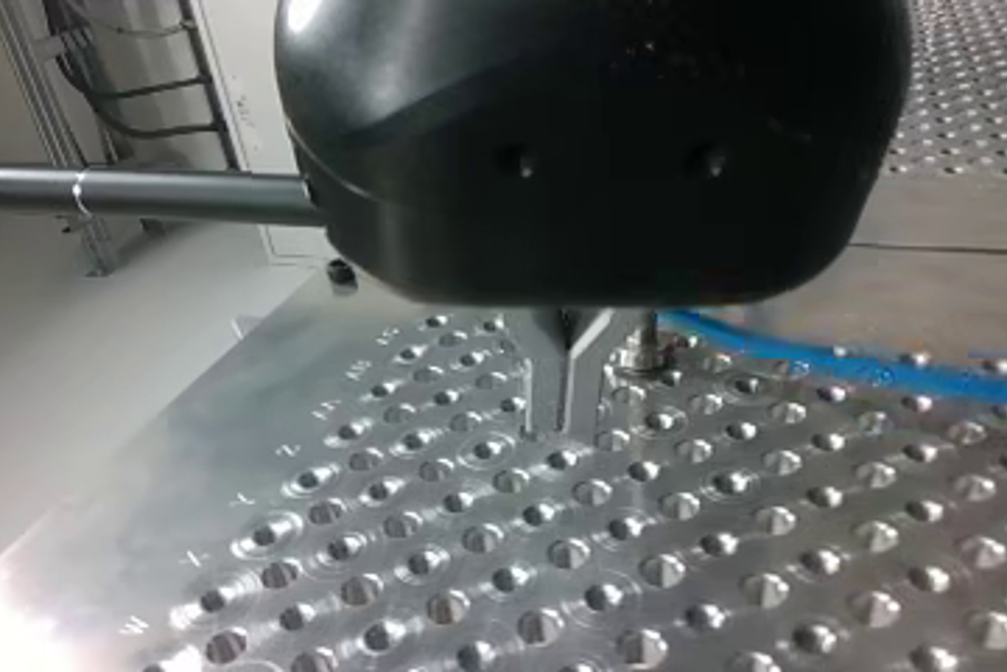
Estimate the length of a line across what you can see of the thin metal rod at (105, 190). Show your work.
Actual size ≈ 2.8 cm
Endpoints: (105, 213), (107, 168)
Apparent size = sqrt((107 - 105)^2 + (213 - 168)^2) = 45 px
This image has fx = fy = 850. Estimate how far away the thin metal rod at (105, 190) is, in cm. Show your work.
Depth = focal length * actual size / apparent size = 850 * 2.8 / 45 = 52.9 cm
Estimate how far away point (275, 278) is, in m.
1.936
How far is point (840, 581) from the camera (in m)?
0.170
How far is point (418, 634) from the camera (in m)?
0.170
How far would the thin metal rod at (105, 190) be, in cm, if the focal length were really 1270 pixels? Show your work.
Depth = focal length * actual size / apparent size = 1270 * 2.8 / 45 = 79.0 cm
